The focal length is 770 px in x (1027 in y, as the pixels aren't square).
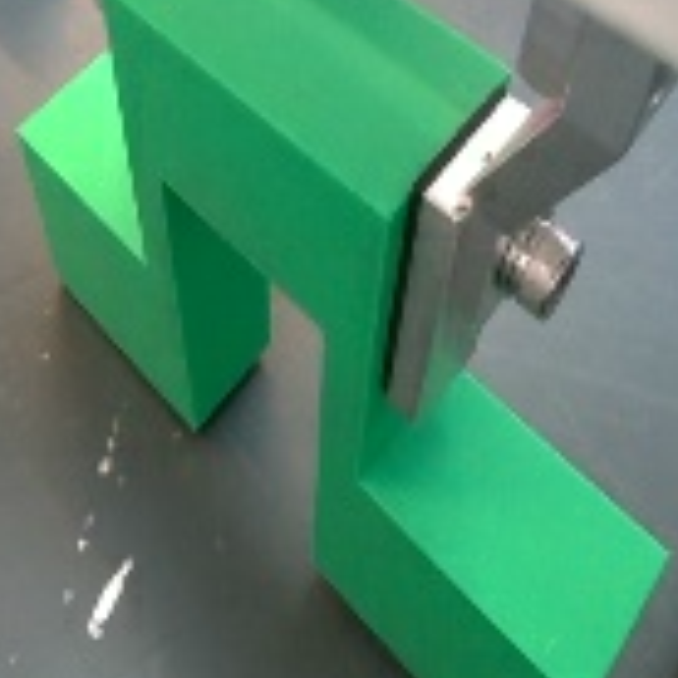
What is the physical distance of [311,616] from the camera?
190 millimetres

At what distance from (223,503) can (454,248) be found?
0.360 ft

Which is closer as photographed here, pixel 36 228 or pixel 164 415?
pixel 164 415

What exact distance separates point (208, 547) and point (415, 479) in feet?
0.217

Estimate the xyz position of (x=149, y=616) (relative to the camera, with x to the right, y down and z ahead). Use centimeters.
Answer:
(-4.7, 5.2, 18.5)

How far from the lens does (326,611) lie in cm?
19.1

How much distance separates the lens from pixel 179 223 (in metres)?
0.162

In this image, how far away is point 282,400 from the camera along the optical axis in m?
0.215

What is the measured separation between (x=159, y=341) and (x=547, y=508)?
9.7cm

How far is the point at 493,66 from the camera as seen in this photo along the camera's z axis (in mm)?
123

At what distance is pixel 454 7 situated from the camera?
29.2 cm

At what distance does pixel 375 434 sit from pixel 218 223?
0.138 ft

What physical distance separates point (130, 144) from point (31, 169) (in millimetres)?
60

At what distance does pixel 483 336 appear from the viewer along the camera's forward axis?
231 millimetres

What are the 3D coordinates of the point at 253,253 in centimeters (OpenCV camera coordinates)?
(-1.6, -1.2, 13.9)

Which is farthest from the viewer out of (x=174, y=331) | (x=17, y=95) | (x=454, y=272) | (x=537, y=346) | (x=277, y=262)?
(x=17, y=95)

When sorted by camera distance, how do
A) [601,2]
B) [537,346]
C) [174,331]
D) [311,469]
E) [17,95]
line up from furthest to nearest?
[17,95] > [537,346] > [311,469] > [174,331] > [601,2]

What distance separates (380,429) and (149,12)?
0.231 ft

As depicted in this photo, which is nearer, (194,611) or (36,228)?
(194,611)

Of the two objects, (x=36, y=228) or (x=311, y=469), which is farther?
(x=36, y=228)

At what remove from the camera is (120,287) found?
194 mm

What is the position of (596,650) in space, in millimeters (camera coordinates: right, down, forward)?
(46, 42, 142)

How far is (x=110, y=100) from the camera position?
199mm
